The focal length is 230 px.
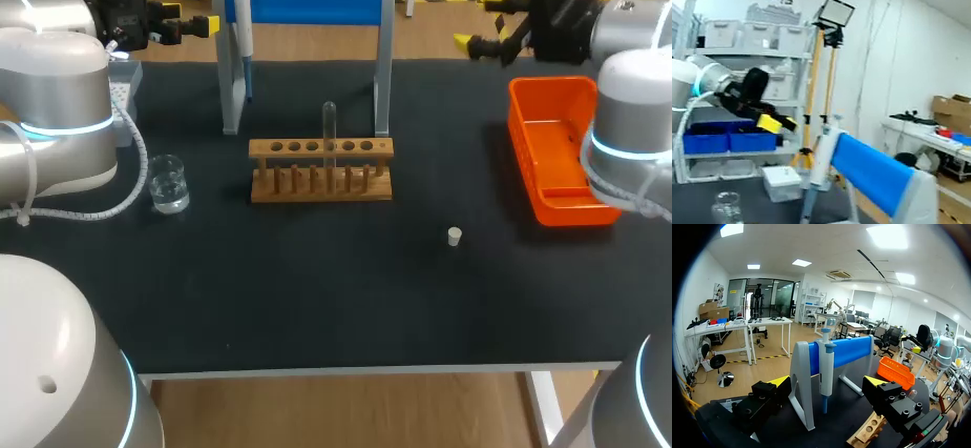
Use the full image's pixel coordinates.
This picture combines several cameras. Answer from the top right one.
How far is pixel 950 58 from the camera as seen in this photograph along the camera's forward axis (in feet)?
10.773

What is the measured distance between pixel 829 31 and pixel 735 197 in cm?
179.0

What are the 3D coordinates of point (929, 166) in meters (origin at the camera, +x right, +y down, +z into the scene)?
(1.385, 0.690, 2.668)

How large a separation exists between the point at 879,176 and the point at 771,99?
1703 millimetres

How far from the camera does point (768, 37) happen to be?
6.187ft

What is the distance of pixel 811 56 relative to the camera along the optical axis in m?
1.958

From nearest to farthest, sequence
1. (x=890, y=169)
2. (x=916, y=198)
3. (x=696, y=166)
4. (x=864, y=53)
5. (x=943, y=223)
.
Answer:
(x=916, y=198) < (x=890, y=169) < (x=943, y=223) < (x=696, y=166) < (x=864, y=53)

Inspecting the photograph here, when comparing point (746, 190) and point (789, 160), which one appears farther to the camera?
point (789, 160)

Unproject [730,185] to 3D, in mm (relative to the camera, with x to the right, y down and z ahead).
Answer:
(-346, 241, 763)

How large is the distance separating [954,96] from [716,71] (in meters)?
3.696

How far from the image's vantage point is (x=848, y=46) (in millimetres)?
2671

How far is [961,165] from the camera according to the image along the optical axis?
2735 millimetres

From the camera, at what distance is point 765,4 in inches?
89.91

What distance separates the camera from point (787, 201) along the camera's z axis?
26.64 inches

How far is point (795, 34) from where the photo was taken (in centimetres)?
193.0

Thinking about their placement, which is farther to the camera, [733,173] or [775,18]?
[775,18]

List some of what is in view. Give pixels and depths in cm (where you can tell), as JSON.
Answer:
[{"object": "beaker", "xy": [729, 212]}, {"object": "white box", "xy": [783, 182], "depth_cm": 67.7}]

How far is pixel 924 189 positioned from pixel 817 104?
7.753 feet
